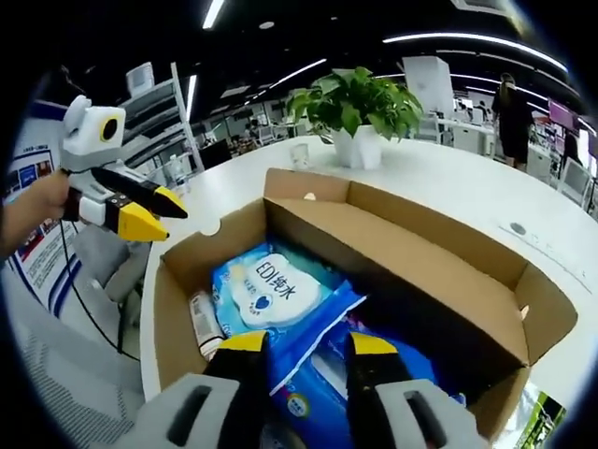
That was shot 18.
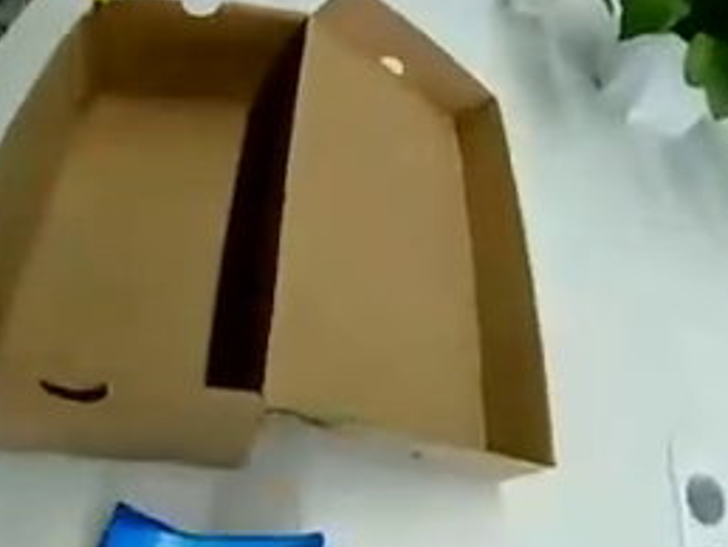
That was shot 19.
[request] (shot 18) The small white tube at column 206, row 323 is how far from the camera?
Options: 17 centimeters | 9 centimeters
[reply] 17 centimeters
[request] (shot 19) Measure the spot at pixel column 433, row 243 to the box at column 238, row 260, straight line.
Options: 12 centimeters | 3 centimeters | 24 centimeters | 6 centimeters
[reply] 12 centimeters
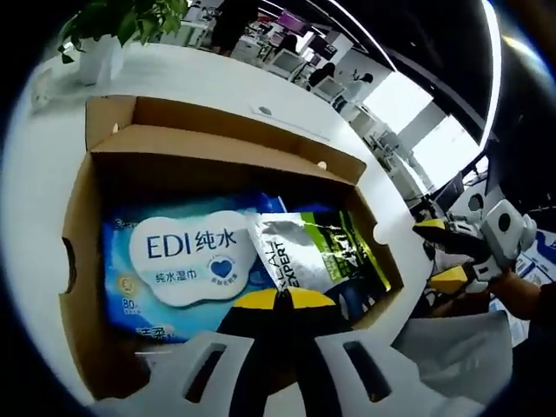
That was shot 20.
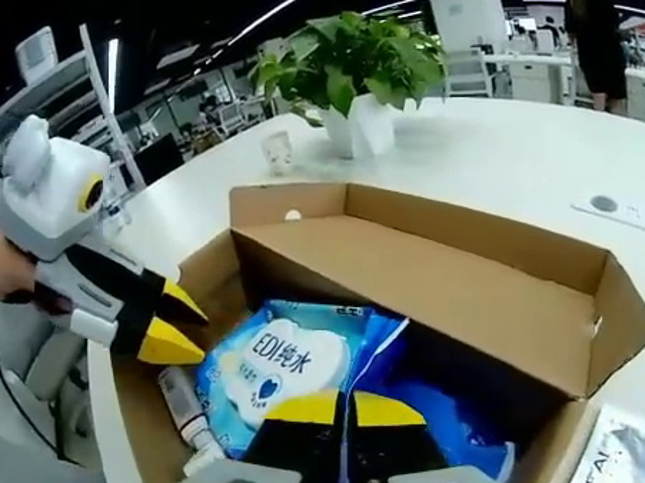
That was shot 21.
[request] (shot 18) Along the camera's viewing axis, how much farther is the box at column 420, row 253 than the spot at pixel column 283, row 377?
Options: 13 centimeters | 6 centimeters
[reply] 6 centimeters
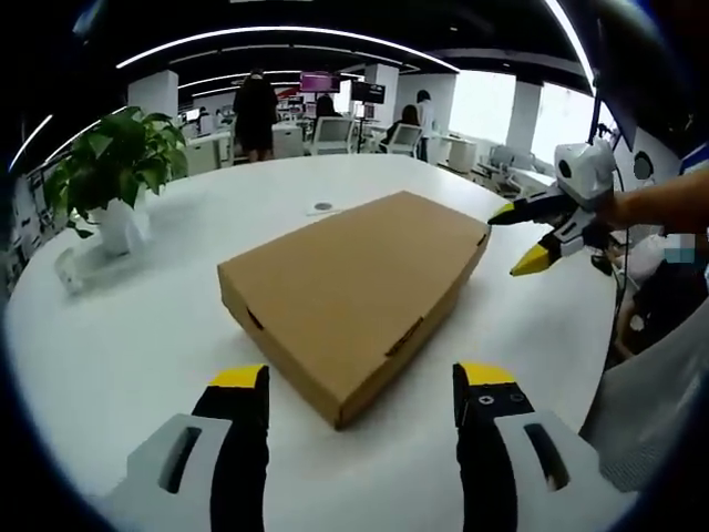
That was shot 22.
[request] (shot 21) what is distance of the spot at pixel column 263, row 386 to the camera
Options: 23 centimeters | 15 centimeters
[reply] 15 centimeters
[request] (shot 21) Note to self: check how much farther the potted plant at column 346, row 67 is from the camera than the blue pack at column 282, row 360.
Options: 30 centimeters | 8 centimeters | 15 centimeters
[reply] 30 centimeters
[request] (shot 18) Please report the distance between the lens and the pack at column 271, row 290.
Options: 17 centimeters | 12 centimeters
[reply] 17 centimeters
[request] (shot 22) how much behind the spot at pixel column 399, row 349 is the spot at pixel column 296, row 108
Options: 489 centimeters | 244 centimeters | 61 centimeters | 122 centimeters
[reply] 489 centimeters
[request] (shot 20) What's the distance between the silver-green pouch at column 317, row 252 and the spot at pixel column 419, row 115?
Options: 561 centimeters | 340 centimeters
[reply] 561 centimeters
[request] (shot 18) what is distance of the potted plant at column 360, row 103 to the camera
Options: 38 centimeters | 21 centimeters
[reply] 38 centimeters
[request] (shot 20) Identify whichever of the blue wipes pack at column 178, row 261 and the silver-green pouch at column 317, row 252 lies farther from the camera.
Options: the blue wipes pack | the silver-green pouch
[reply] the silver-green pouch
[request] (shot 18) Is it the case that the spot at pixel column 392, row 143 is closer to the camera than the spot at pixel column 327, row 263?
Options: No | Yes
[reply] No
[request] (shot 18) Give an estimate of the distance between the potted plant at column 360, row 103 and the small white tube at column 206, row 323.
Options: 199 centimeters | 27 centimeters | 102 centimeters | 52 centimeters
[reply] 52 centimeters
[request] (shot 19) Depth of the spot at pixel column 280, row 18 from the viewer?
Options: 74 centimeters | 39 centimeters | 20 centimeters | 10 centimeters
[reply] 39 centimeters
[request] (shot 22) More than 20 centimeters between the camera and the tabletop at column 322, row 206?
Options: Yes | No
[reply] Yes
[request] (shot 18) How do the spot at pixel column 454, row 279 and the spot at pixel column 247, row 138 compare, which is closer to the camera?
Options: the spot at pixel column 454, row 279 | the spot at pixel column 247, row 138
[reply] the spot at pixel column 454, row 279
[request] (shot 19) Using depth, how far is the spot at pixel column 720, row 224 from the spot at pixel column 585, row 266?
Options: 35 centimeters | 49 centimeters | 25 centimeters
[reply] 25 centimeters
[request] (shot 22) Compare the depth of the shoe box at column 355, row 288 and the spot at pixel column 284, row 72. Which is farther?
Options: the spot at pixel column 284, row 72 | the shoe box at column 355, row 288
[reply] the spot at pixel column 284, row 72
